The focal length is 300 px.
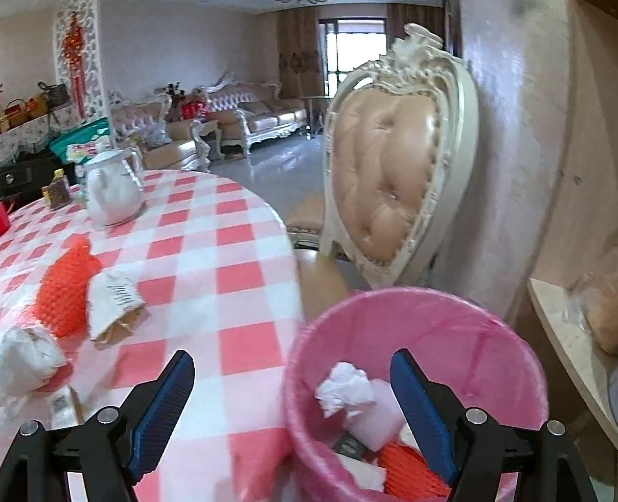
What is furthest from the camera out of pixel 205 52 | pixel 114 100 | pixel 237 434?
pixel 205 52

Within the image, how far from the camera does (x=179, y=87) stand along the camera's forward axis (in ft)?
11.466

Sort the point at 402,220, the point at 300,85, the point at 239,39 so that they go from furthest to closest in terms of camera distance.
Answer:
1. the point at 300,85
2. the point at 239,39
3. the point at 402,220

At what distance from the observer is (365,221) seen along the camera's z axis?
61.6 cm

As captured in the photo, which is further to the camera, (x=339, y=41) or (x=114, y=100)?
(x=339, y=41)

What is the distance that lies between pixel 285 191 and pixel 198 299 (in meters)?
2.706

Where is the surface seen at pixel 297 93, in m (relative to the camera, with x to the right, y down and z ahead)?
(-0.181, -3.053, 5.269)

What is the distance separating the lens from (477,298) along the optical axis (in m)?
0.389

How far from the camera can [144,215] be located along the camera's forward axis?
54.7cm

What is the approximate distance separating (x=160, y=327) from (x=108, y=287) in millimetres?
72

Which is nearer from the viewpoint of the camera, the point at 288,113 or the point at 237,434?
the point at 237,434

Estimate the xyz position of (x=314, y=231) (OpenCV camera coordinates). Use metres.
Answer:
(0.021, -0.076, 1.184)

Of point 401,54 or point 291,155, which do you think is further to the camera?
point 291,155

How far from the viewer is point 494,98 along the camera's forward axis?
36.7 cm

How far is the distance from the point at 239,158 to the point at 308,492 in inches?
164.65

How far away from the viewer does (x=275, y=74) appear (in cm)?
518.0

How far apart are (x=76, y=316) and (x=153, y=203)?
40.2cm

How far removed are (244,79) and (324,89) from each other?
1.456 metres

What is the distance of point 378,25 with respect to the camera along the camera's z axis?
406.8 centimetres

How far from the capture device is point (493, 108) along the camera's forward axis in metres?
0.377

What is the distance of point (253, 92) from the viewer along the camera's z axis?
15.667ft

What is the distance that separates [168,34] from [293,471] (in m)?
4.606

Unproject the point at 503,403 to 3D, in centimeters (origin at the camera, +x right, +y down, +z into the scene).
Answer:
(20.6, 15.2, 23.6)
